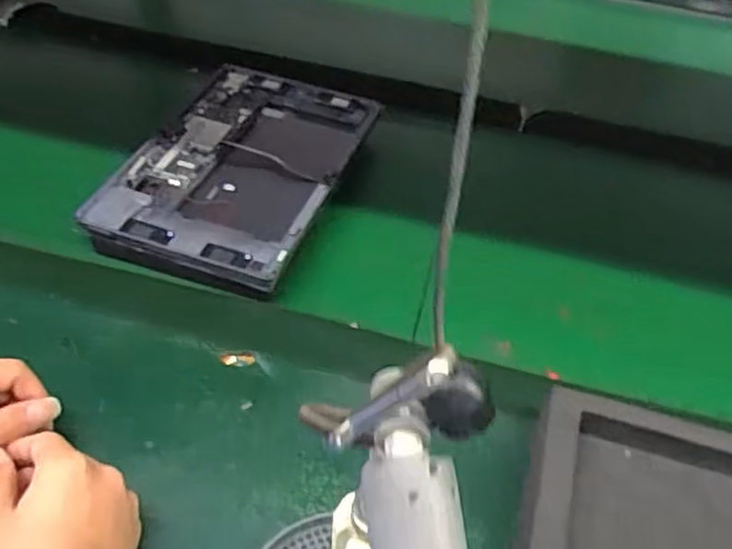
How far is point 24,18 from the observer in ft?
2.54

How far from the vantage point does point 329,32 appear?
3.088ft

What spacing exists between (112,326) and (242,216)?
12.8cm

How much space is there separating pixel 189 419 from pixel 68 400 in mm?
81

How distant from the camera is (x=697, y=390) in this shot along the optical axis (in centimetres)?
51.1

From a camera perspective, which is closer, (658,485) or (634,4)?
(658,485)

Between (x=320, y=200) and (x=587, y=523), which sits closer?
(x=587, y=523)

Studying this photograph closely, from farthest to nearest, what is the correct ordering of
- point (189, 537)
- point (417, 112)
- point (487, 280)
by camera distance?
1. point (417, 112)
2. point (487, 280)
3. point (189, 537)

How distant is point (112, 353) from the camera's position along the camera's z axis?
487mm

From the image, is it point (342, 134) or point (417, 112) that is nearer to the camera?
point (342, 134)

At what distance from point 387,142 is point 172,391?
14.10 inches

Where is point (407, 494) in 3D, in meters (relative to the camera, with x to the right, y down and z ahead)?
(0.008, 0.044, 0.143)

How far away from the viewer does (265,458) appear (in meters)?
0.44

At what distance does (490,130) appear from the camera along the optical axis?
2.363 ft

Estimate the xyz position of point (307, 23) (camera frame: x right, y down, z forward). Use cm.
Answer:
(-7.7, -33.0, 93.7)

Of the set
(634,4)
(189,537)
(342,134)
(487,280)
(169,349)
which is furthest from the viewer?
(634,4)

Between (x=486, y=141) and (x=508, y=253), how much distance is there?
18.3cm

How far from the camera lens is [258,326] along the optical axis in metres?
0.51

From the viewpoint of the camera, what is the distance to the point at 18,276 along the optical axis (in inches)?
20.72

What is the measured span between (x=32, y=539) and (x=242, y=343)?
19.2 cm

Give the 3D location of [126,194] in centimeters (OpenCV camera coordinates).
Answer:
(-18.8, -6.3, 56.0)

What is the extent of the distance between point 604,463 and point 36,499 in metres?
0.32

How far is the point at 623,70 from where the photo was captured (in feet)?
2.79
